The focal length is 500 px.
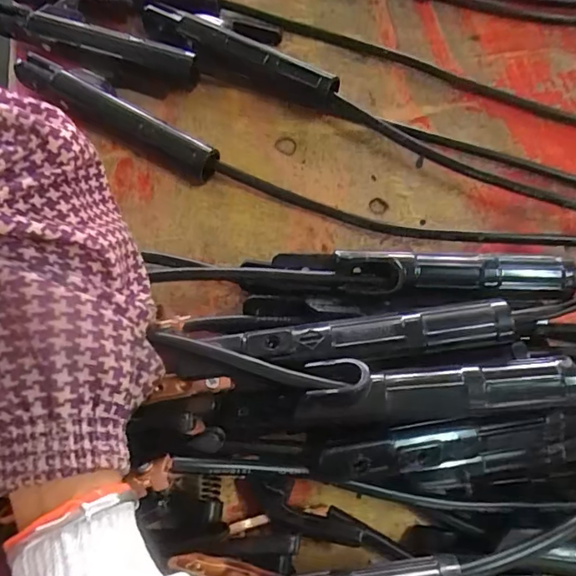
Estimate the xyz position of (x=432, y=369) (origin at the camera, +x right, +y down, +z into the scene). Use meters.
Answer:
(0.080, 0.045, 0.280)

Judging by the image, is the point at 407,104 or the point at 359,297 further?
the point at 407,104

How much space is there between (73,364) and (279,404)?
117 mm

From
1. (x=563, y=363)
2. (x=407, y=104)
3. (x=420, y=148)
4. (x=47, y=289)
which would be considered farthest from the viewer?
(x=407, y=104)

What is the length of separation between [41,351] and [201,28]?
345mm

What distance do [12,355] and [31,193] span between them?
8.2 centimetres

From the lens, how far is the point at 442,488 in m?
0.299

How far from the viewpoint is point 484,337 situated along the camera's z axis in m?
0.289

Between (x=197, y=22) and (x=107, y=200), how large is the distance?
22.4 cm

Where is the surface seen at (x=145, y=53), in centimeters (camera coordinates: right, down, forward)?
(-12.5, -20.6, 44.0)

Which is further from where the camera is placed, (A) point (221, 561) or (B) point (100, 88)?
(B) point (100, 88)

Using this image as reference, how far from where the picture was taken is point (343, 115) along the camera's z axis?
17.13 inches

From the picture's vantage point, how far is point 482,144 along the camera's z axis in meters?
0.427

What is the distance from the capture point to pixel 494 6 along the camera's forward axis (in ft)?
1.632

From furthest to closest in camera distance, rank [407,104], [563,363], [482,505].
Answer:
[407,104] > [482,505] > [563,363]

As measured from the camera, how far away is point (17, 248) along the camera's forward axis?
241 mm

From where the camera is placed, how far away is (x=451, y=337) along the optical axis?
28.9 cm

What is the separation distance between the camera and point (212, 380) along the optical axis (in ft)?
0.969

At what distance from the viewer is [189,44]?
444mm

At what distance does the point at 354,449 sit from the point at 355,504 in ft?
0.236

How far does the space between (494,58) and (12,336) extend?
0.464 meters

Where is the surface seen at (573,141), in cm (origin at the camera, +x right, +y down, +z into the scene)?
(24.7, -12.7, 43.4)

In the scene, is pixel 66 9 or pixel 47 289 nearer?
pixel 47 289
